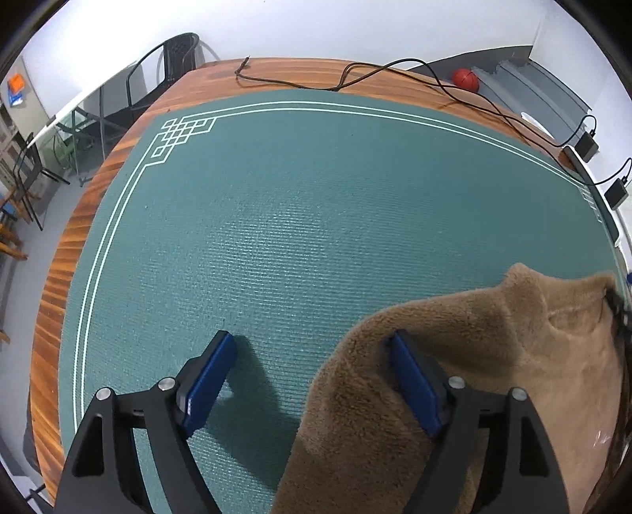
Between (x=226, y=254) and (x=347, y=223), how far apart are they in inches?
3.68

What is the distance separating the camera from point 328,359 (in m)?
0.14

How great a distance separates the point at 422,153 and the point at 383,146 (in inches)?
1.73

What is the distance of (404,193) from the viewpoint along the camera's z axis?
194 millimetres

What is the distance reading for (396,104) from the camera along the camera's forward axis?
0.26 meters

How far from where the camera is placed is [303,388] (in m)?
0.14

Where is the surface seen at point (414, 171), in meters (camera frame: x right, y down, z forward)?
(0.099, -0.095, 0.205)

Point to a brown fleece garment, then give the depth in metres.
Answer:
[493, 356], 0.116 metres

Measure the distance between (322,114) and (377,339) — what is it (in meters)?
0.25

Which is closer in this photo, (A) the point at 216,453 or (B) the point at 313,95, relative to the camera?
(A) the point at 216,453

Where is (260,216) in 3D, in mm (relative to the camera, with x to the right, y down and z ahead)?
(-40, -42, 183)

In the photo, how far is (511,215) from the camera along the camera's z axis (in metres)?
0.19

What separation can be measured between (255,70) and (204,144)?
9.43 inches

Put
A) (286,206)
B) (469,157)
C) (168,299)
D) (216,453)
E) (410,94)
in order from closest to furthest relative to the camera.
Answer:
(216,453) < (168,299) < (286,206) < (469,157) < (410,94)

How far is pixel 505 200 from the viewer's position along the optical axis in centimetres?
20.0

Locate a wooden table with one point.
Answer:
[71, 253]

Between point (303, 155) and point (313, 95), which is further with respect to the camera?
point (313, 95)

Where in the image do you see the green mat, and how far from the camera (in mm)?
(276, 221), 181 mm

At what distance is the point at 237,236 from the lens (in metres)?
0.18

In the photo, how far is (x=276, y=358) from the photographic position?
0.14 metres

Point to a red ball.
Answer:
(465, 79)
